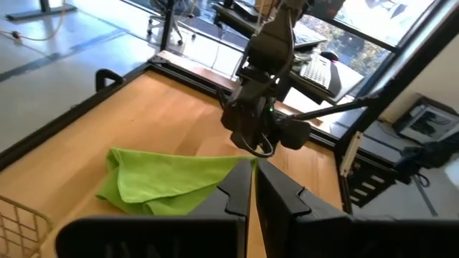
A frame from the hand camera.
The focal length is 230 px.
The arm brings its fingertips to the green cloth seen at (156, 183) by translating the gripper 170 mm to the left, 217 mm down and 327 mm forward.
